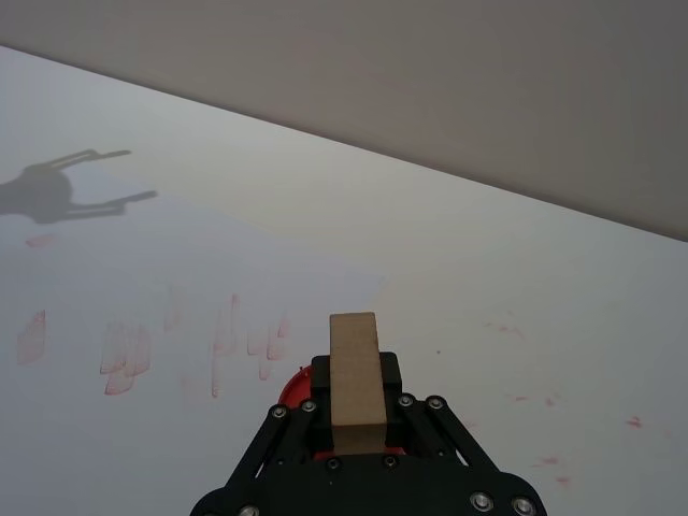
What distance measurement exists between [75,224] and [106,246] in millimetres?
40

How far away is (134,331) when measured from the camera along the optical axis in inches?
9.52

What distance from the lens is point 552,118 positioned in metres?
0.362

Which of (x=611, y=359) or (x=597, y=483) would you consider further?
(x=611, y=359)

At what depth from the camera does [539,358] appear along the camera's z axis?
25.3cm

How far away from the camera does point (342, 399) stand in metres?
0.141

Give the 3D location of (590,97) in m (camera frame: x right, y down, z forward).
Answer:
(0.198, -0.130, 0.338)

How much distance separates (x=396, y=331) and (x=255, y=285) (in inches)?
3.81

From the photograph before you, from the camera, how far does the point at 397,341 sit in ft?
0.833

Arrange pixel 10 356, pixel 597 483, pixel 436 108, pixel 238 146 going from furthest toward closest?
pixel 238 146 > pixel 436 108 > pixel 10 356 > pixel 597 483

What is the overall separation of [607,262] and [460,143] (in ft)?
0.559

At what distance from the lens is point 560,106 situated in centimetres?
35.3

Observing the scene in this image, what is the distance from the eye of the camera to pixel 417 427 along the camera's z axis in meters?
0.131

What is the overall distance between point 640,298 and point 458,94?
22.5 centimetres

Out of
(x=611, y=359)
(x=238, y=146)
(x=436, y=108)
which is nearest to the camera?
(x=611, y=359)

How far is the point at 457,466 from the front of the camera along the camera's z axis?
0.107 m

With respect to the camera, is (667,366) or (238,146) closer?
(667,366)

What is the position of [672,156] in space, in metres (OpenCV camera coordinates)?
(0.265, -0.083, 0.340)

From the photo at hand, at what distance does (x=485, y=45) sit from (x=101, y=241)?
337 millimetres

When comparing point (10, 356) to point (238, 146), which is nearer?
point (10, 356)

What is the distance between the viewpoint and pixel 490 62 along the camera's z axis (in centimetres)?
35.5

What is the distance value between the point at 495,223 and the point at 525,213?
3.7 cm

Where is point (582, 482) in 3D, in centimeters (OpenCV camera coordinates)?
(11.1, 10.6, 19.7)
